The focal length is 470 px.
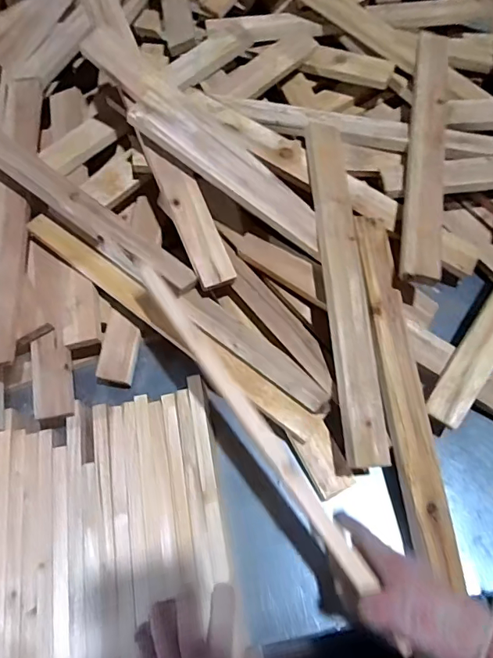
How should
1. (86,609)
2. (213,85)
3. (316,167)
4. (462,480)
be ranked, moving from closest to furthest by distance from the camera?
1. (86,609)
2. (462,480)
3. (316,167)
4. (213,85)

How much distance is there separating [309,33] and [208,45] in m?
0.190

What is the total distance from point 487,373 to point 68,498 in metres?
0.574

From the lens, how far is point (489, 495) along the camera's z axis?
60.4 cm

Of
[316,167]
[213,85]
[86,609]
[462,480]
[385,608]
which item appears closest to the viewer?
[385,608]

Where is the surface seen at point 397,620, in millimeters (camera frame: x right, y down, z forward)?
(137, 264, 412)

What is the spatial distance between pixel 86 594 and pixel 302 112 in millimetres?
755

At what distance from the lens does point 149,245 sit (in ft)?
2.190

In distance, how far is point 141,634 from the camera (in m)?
0.502

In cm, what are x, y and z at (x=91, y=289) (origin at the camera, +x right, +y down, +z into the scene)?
(-22.9, -5.8, 69.6)

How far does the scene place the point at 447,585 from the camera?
0.520 m

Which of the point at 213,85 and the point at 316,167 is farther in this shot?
the point at 213,85

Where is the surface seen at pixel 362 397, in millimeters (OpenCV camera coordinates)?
(145, 86, 582)

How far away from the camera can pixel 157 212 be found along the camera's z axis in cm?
76.4

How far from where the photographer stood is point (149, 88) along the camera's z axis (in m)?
0.660

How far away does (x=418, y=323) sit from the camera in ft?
2.213

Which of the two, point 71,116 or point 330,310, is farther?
point 71,116

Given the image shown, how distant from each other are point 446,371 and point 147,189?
53.3 centimetres

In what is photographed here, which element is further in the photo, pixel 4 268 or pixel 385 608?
pixel 4 268

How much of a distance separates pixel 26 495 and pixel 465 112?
2.961 feet

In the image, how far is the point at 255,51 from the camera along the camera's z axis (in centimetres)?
86.3

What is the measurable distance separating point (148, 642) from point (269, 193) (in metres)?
0.578

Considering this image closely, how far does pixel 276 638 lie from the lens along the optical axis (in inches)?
21.36
